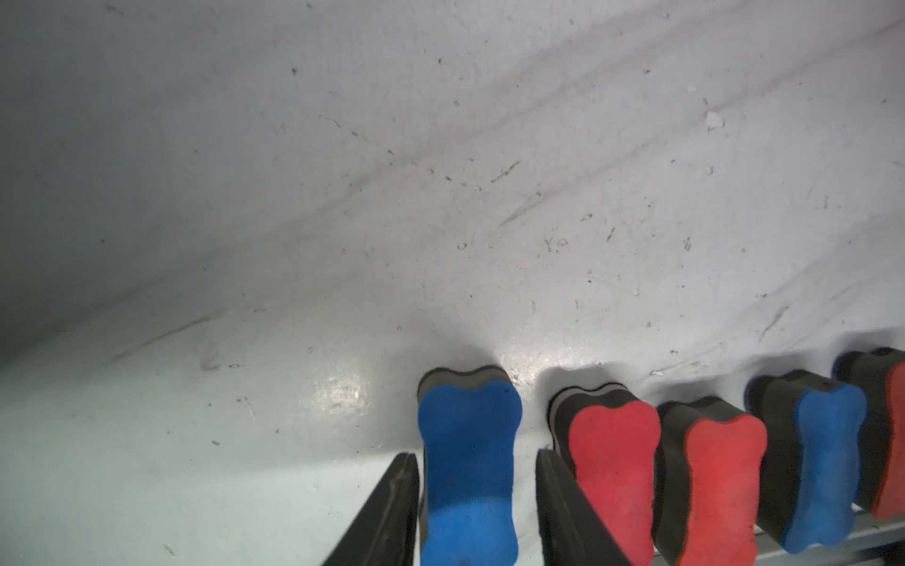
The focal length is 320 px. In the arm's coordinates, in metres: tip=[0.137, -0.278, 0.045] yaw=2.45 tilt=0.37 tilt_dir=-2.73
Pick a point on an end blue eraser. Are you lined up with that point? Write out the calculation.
End blue eraser: pixel (468, 464)
Where the gripper would land: (465, 453)
Error right in the picture ≈ 0.001 m
Error up in the picture ≈ -0.004 m
Picture right, in the arm's axes = (cos(yaw), sin(yaw)) = (cos(2.45), sin(2.45)) = (-0.770, 0.638)
Picture up, in the arm's axes = (-sin(yaw), cos(yaw)) = (-0.638, -0.770)
Move = error right · picture right + error up · picture up = 0.001 · (-0.770, 0.638) + (-0.004) · (-0.638, -0.770) = (0.002, 0.004) m
New position = tip + move = (0.137, -0.278) + (0.002, 0.004) = (0.139, -0.274) m
Distance to move = √(0.002² + 0.004²) = 0.004 m
Lined up (within 0.02 m)? 0.004 < 0.02, so yes
